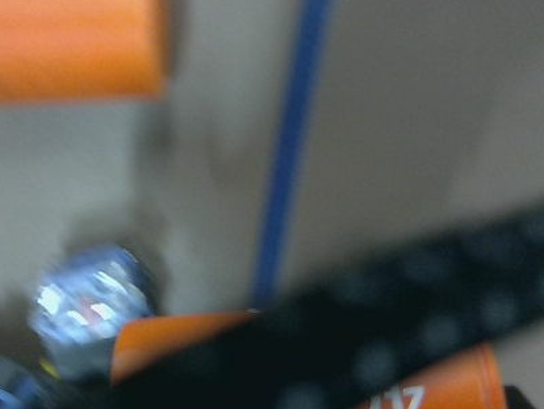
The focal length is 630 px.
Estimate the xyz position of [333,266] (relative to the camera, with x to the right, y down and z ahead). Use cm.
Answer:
(2.8, 2.8, 28.6)

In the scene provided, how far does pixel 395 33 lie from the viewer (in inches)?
9.99

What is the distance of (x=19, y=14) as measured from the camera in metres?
0.20

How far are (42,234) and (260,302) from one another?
101 mm

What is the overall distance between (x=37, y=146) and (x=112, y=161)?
0.03 meters

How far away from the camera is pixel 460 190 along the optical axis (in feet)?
0.92

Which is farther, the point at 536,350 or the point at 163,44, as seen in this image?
the point at 536,350

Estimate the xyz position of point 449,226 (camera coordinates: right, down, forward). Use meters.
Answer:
(0.079, 0.010, 0.284)

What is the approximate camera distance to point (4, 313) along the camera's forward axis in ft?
0.92

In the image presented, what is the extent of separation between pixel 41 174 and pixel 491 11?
0.20 m

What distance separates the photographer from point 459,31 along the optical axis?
25.6 cm

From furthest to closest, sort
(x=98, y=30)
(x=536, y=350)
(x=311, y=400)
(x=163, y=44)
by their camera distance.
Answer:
(x=536, y=350) → (x=163, y=44) → (x=98, y=30) → (x=311, y=400)

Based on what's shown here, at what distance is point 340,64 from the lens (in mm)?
256

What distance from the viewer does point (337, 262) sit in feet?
0.94

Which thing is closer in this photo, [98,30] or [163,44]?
[98,30]

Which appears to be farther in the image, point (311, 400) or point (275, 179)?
point (275, 179)

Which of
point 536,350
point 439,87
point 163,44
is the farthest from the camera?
point 536,350

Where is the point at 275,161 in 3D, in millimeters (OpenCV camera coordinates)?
(1, -18, 268)

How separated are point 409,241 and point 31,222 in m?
0.17

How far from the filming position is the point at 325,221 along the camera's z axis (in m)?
0.28

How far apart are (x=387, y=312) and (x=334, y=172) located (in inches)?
4.08

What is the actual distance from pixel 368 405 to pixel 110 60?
5.36 inches

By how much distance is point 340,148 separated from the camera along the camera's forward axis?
268 mm
